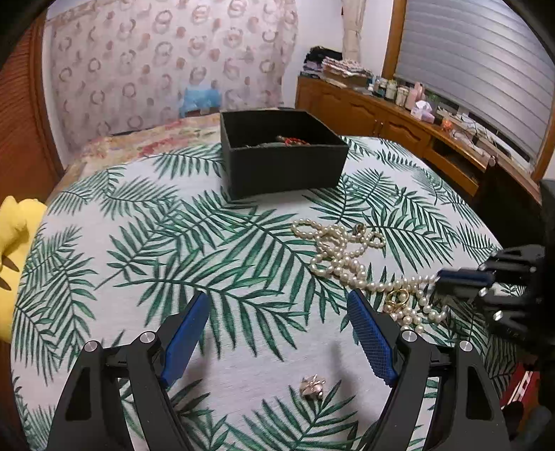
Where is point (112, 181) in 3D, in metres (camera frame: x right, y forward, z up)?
(-0.231, 0.237, 0.065)

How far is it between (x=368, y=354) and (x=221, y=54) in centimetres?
217.7

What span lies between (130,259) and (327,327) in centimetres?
17.2

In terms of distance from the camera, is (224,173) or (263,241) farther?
(224,173)

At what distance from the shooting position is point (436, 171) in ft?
3.298

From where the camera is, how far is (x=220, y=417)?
8.8 cm

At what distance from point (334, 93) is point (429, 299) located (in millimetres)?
1851

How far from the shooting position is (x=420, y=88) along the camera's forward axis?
1034 millimetres

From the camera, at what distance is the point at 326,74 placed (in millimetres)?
1546

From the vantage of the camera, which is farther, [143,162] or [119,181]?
[143,162]

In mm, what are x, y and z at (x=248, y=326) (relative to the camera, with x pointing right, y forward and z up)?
(-20, 135, -68)

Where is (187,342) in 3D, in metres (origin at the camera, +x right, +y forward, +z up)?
(-0.040, 0.079, -0.051)

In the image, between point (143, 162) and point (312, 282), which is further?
point (143, 162)

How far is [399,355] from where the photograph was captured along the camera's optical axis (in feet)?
0.203

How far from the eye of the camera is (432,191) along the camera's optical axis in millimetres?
295

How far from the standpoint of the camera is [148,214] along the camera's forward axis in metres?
0.198

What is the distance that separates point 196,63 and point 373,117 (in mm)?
1543

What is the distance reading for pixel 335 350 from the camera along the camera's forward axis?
0.414 ft

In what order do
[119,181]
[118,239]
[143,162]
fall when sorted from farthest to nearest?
[143,162] > [119,181] > [118,239]

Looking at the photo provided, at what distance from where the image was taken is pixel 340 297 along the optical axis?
0.156 meters

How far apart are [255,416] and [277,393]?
2.1cm

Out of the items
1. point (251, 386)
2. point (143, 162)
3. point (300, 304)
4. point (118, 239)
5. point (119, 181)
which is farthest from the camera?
point (143, 162)

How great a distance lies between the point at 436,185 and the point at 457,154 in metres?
1.046
